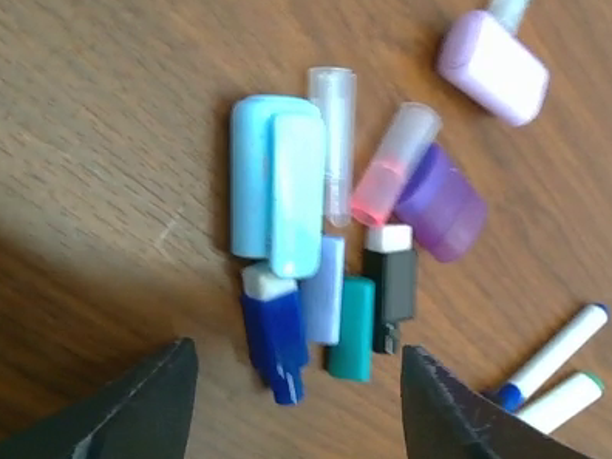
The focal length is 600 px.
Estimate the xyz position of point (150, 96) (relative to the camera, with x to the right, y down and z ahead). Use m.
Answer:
(-0.036, -0.031, 0.143)

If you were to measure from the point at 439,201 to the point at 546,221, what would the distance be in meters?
0.085

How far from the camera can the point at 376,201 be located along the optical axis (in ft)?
0.582

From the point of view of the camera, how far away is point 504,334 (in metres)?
0.239

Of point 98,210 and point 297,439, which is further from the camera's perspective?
point 297,439

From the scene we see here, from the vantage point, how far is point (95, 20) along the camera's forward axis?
0.134 metres

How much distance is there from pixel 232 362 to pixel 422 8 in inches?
4.84

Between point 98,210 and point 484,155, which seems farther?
point 484,155

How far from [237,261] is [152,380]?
5.3 cm

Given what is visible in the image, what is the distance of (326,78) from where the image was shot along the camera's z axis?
0.164 m

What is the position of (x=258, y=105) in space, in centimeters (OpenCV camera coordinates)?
(-1.1, -3.0, 14.7)

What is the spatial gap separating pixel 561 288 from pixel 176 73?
0.194 m

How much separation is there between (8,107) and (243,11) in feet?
0.201

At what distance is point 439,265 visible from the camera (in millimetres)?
211

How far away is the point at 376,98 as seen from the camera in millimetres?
184

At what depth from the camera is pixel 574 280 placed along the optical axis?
26.6 centimetres

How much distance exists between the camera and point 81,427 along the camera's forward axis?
0.091 m

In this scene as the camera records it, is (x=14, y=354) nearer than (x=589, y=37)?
Yes

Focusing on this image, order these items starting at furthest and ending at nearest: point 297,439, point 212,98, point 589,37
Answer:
point 589,37 → point 297,439 → point 212,98

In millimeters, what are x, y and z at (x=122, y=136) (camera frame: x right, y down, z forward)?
(-42, -21, 141)

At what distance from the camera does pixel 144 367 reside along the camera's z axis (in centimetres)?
12.4

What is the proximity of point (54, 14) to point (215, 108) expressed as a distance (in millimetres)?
41

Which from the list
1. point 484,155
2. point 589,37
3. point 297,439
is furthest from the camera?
point 589,37
